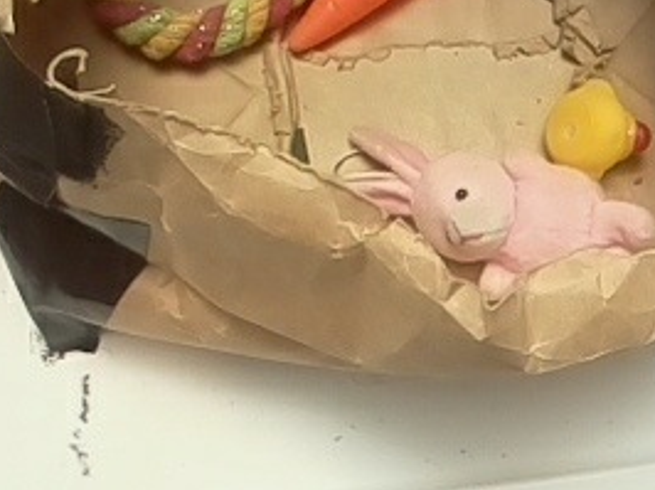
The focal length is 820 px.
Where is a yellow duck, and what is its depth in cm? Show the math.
Location: (589, 134)
Endpoints: (561, 98), (617, 163)
Span in the image = √((617 - 561)² + (163 - 98)²) = 86 px
Real span ≈ 3.1 cm
Depth = focal length × real span / span in the image = 820 × 3.1 / 86 = 29.6 cm
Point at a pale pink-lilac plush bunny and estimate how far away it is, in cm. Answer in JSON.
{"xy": [518, 212], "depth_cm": 27.7}
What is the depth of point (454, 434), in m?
0.29
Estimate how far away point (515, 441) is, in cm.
28.9
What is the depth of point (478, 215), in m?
0.27
